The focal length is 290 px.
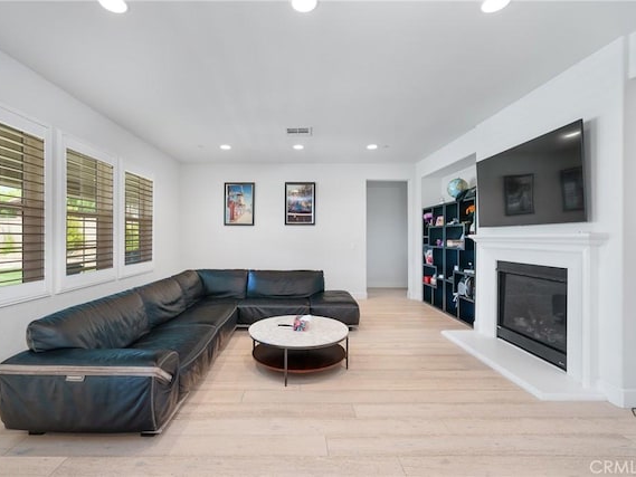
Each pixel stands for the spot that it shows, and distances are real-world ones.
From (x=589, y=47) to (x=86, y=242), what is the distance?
4.86 metres

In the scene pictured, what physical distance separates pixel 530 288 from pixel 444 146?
2.58 meters

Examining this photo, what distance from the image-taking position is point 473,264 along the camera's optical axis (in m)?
4.32

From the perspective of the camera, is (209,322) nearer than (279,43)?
No

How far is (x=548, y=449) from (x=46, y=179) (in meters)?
4.30

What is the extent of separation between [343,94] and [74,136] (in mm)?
2769

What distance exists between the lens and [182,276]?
3.93 m

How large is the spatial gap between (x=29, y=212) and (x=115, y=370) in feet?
5.75

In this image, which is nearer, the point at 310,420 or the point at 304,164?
the point at 310,420

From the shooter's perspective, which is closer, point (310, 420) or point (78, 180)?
point (310, 420)

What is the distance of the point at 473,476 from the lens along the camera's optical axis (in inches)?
62.4

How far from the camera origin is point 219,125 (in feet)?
12.1

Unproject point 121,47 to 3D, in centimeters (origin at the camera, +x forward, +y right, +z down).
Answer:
(211, -147, -142)

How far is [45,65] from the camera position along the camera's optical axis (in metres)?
2.33

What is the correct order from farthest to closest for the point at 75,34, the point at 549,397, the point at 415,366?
the point at 415,366, the point at 549,397, the point at 75,34

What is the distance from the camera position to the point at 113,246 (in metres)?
3.54

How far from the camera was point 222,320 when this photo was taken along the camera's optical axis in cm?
321

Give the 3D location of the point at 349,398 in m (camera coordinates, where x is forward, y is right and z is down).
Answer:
(2.31, 0.24, 1.26)

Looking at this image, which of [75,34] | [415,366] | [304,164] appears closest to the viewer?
[75,34]

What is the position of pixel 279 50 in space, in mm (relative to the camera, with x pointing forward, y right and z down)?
(2198, -294, -1421)

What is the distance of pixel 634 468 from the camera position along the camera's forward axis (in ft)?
5.58

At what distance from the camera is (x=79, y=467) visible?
1.53m

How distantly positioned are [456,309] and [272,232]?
346 cm
